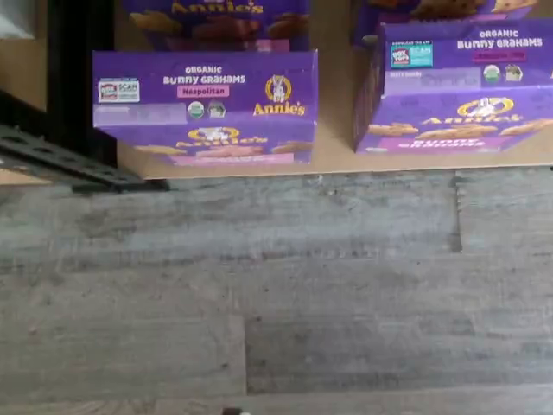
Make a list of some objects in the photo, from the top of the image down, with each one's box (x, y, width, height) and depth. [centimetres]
purple cracker box: [124, 0, 186, 52], 40.9 cm
purple cracker box: [355, 19, 198, 135], 31.2 cm
purple cracker box: [93, 51, 225, 114], 31.3 cm

